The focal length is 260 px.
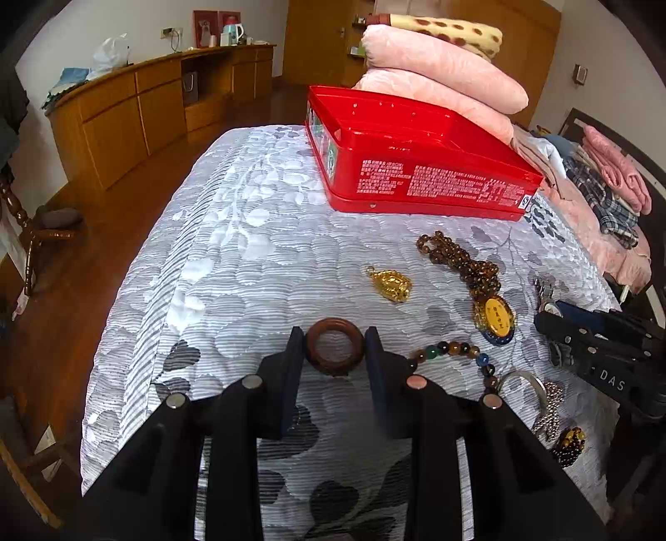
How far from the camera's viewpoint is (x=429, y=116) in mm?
348

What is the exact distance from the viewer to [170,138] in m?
1.22

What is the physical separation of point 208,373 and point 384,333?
97 millimetres

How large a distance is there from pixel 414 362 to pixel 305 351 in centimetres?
5.6

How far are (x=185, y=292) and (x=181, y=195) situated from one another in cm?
11.8

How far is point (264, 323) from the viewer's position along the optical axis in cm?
13.3

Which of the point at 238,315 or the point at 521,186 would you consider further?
the point at 521,186

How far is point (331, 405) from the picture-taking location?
110 millimetres

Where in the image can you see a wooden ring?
[335,347]

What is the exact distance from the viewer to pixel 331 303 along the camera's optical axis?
0.15 meters

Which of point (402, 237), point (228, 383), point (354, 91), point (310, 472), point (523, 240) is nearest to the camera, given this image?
point (310, 472)

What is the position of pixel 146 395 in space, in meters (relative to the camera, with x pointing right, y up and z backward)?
(-0.096, -0.062, -0.093)

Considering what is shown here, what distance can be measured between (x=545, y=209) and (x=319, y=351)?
418mm

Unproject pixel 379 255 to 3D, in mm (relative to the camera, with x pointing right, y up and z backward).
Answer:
(32, 13, -178)

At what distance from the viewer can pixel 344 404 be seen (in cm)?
11.1

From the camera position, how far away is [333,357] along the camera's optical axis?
0.12 m

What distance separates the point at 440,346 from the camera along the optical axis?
13.1 cm

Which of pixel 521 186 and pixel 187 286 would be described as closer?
pixel 187 286
